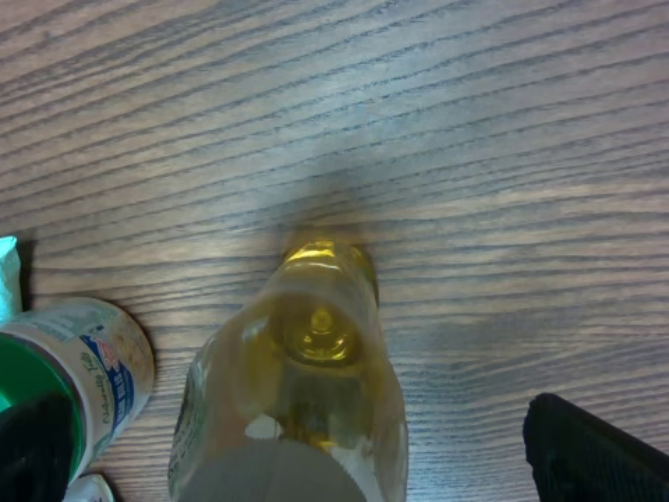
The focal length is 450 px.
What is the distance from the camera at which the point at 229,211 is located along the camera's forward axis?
202 mm

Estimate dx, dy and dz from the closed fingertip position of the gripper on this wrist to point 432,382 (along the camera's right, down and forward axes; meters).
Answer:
(0.050, 0.025, 0.113)

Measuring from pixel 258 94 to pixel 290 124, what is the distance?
0.76 inches

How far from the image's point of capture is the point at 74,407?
0.147 m

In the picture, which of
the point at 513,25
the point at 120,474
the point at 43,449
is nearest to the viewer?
the point at 43,449

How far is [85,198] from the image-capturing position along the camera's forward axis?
0.204 m

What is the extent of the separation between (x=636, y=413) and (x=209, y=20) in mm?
254

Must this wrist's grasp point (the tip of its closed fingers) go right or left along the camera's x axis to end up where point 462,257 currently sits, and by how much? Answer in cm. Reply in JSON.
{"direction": "right", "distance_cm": 6.1}

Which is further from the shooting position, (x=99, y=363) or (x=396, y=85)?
(x=396, y=85)

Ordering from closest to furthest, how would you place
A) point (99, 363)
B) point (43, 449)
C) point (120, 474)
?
point (43, 449) → point (99, 363) → point (120, 474)

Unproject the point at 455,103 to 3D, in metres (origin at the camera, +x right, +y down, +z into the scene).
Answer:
(0.050, -0.062, 0.193)

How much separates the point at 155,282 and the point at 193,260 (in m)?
0.022

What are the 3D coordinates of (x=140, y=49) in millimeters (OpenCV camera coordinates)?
(-86, -89, 194)

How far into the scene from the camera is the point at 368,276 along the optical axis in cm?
19.2

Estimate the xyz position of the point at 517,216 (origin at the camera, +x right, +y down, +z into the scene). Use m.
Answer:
(0.078, -0.015, 0.197)

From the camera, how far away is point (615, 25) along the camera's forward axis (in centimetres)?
18.7

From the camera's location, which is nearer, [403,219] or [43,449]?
[43,449]

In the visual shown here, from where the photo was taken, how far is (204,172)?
0.200 m

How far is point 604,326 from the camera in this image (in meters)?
0.202

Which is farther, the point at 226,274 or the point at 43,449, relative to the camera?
the point at 226,274

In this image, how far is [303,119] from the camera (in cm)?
19.6

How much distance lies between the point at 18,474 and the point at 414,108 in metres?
0.178

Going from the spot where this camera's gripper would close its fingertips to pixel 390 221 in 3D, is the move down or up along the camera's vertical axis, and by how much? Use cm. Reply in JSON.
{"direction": "up", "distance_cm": 4.8}

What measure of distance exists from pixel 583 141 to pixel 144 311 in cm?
20.8

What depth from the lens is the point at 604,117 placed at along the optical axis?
191mm

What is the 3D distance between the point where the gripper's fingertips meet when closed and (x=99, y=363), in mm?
111

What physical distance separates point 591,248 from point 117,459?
0.243 metres
